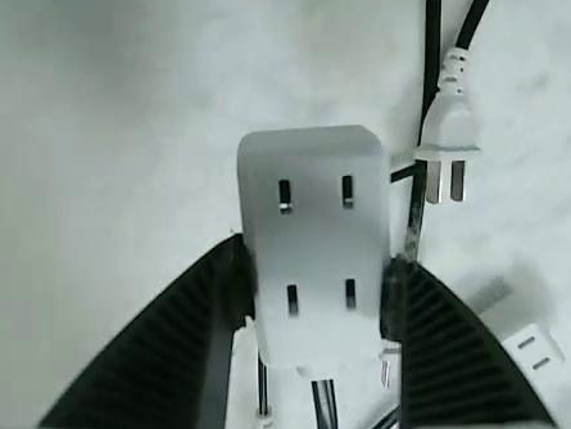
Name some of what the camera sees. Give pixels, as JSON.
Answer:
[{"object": "black cord", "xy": [433, 30]}]

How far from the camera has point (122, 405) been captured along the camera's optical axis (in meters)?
0.090

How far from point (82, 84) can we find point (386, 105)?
10.7cm

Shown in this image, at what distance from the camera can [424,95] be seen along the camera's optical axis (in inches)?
8.35

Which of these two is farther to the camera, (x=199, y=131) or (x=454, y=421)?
(x=199, y=131)

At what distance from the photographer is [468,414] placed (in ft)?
0.277

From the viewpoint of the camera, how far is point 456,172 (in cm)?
21.4

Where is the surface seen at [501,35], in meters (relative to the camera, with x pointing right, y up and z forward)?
(0.080, 0.066, 0.207)

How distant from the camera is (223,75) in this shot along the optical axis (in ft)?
0.671

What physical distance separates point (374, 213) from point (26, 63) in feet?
0.452

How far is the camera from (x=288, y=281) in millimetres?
130

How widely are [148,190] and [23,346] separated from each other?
0.078 metres

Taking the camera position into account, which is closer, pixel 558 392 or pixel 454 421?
pixel 454 421

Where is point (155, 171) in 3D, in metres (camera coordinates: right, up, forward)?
(-0.047, 0.016, 0.214)

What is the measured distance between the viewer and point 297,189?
123 millimetres

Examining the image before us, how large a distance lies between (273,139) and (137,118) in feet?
0.316

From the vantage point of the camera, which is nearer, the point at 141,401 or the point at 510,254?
the point at 141,401

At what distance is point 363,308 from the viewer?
13.2cm
